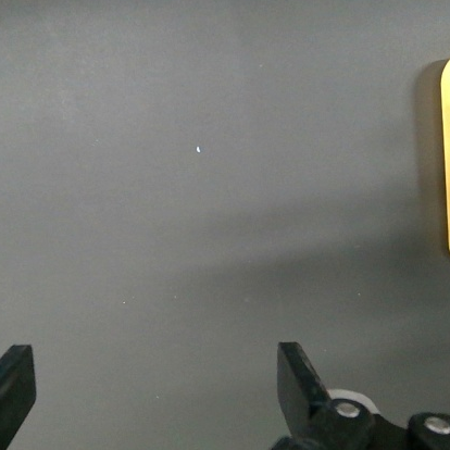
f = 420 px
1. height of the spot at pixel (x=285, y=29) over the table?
It's 0.000 meters up.
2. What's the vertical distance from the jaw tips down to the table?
The tips are 0.366 meters up.
